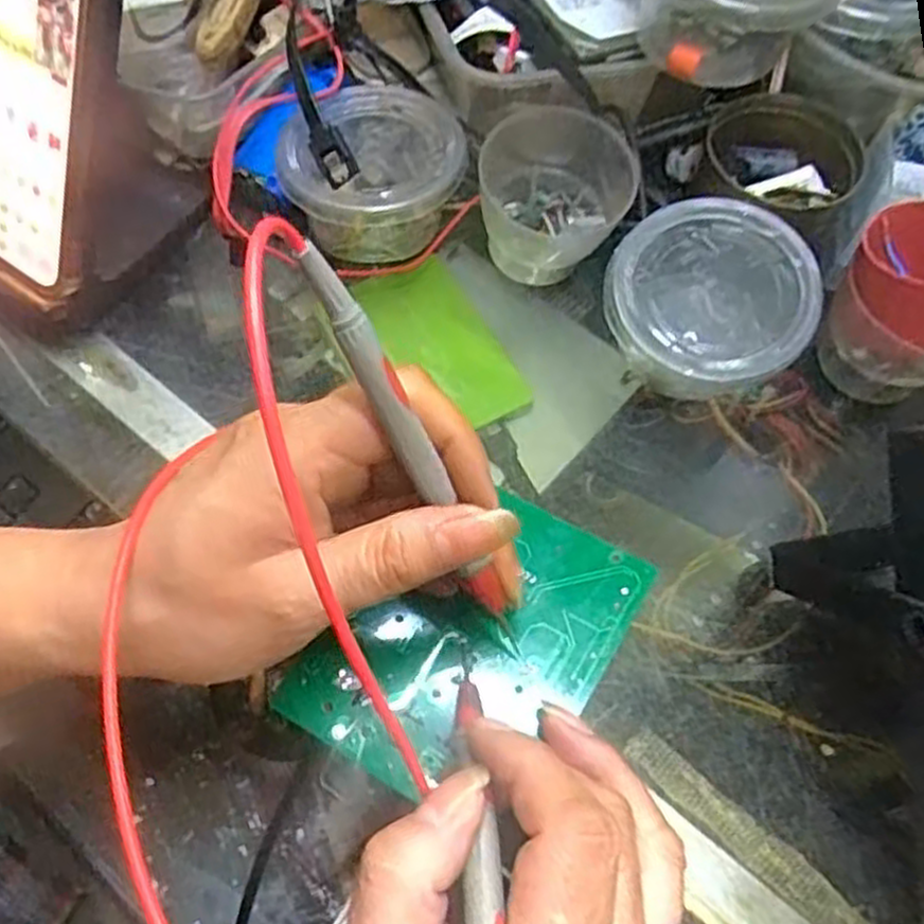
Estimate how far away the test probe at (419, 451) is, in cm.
24.7
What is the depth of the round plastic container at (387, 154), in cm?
36.7
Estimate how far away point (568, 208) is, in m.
0.335
